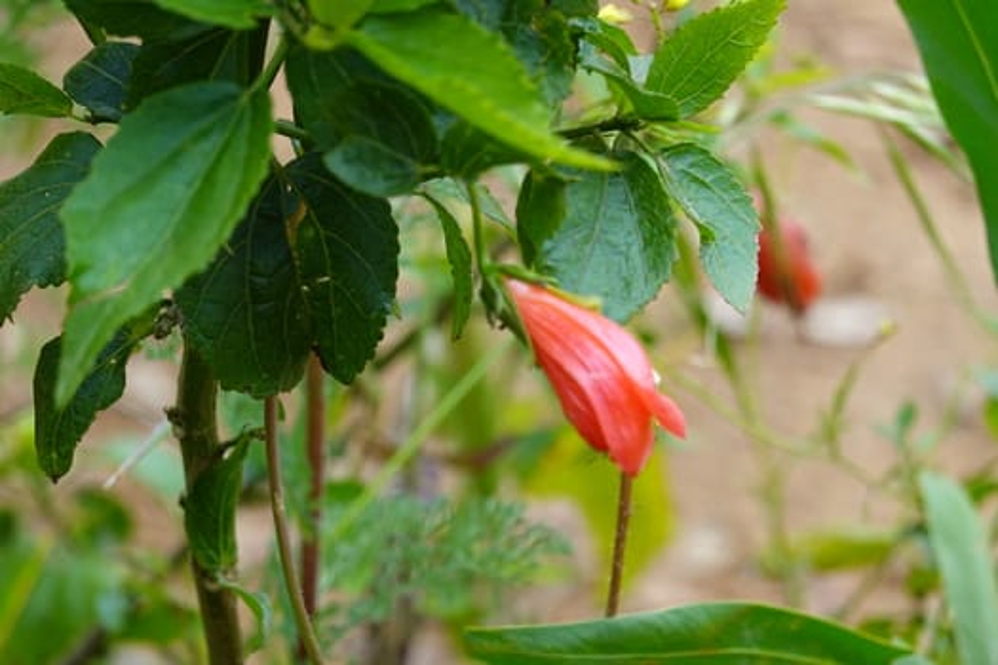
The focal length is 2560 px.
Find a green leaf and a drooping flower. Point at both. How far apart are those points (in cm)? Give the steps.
Green leaf: at (156, 206), depth ≈ 53.9 cm
Drooping flower: at (597, 375), depth ≈ 62.1 cm
Offset across the image ≈ 10.3 cm
Depth offset = 62.1 - 53.9 = 8.2 cm
Total distance = √(offset across the image² + depth offset²) = √(10.3² + 8.2²) = 13.2 cm
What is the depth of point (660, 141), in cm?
65.0
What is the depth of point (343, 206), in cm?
61.7
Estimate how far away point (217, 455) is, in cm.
68.7
